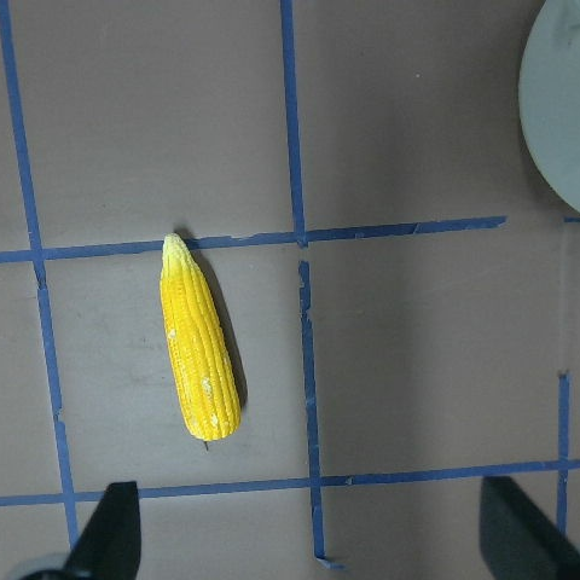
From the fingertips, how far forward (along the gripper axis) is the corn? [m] 0.333 m
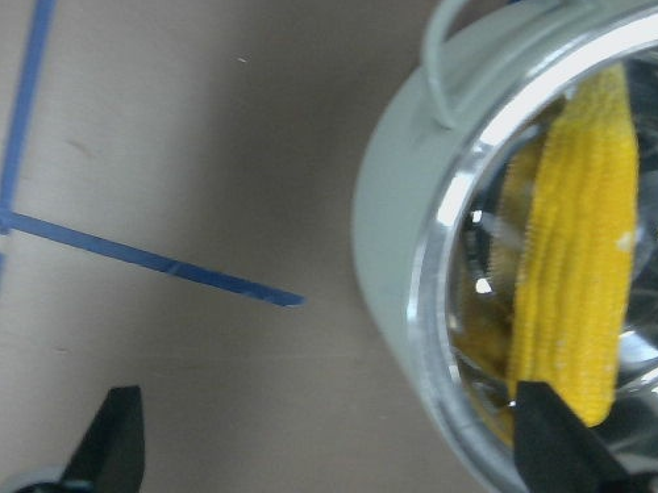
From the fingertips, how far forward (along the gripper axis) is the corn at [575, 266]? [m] 0.140 m
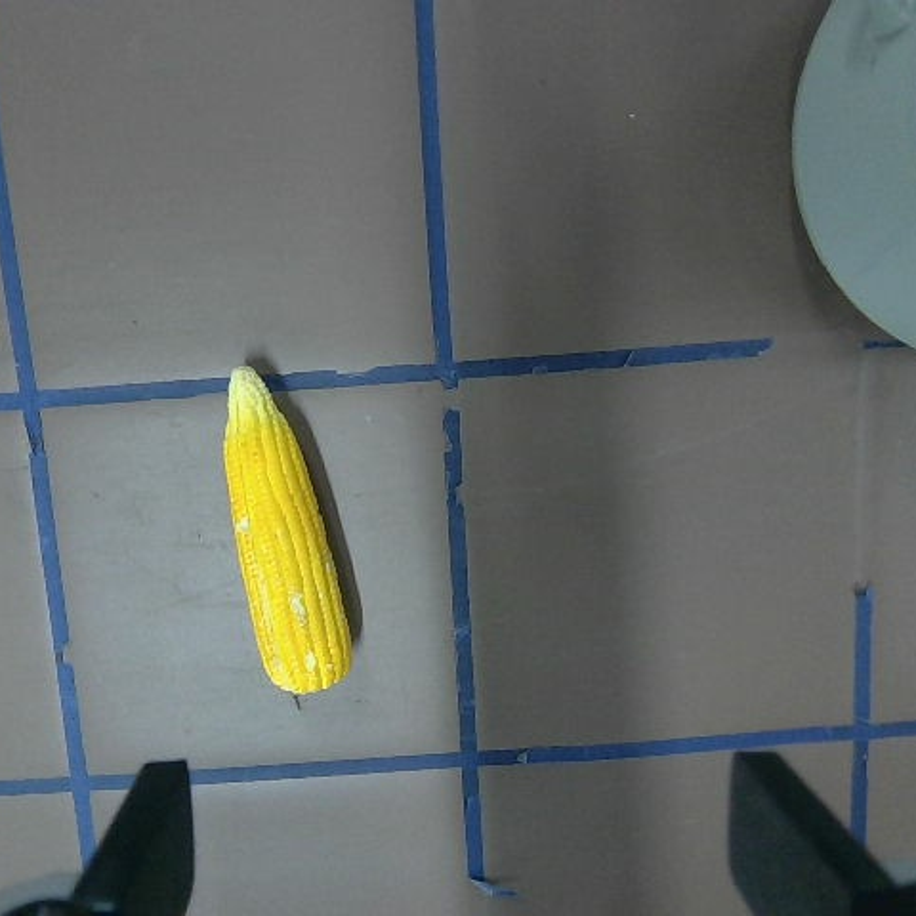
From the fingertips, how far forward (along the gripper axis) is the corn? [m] 0.333 m
